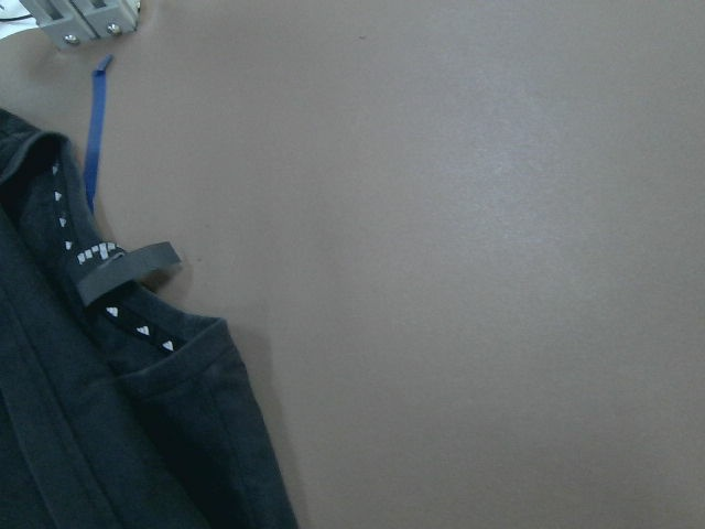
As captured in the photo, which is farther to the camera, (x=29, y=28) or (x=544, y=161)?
(x=29, y=28)

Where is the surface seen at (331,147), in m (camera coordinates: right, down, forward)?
(-0.013, -0.068, 0.299)

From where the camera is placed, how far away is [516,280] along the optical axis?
9.82 inches

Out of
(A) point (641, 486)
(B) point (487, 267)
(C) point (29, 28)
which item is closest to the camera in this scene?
(A) point (641, 486)

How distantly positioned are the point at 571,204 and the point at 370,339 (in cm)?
12.3

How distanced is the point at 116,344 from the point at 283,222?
4.35 inches

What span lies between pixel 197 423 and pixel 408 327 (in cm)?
11.0

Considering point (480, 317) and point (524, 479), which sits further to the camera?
point (480, 317)

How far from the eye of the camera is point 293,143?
305 mm

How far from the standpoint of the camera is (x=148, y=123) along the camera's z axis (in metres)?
0.33

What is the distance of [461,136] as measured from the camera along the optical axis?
286 mm

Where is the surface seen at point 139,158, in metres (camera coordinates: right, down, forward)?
(-0.136, -0.066, 0.323)

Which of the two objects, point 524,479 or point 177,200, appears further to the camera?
point 177,200

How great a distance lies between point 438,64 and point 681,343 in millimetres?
200

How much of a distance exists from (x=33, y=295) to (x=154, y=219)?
3.01 inches

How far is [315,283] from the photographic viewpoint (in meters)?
0.27

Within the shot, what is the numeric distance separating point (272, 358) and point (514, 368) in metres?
0.12

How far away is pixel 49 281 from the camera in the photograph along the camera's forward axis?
0.29 metres

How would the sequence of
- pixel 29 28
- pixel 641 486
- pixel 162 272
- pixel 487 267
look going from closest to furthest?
pixel 641 486, pixel 487 267, pixel 162 272, pixel 29 28

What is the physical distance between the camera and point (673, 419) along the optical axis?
21.4cm

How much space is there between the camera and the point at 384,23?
12.90 inches

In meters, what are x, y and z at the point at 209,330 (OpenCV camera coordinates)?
(-0.071, 0.033, 0.251)

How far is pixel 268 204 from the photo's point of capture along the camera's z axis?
292mm
